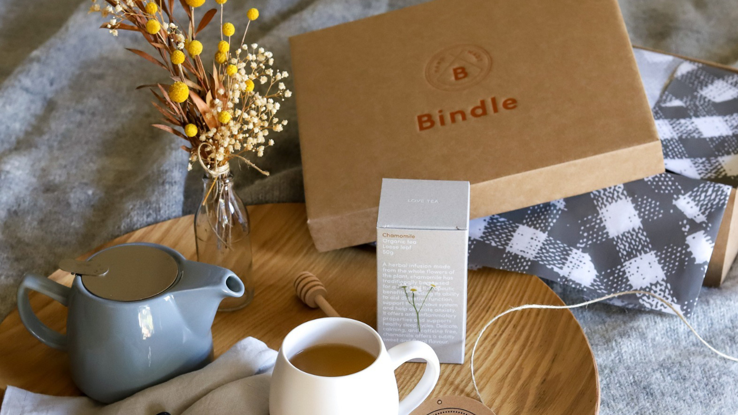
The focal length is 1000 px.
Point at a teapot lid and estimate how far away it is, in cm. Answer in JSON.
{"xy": [131, 273], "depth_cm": 79.5}
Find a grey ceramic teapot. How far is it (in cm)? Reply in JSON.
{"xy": [133, 316], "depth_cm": 77.2}
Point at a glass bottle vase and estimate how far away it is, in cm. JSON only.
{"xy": [224, 234], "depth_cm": 93.2}
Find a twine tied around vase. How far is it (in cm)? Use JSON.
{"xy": [224, 165], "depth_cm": 85.8}
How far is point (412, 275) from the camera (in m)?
0.826
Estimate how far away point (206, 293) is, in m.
0.800
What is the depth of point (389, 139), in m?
0.971
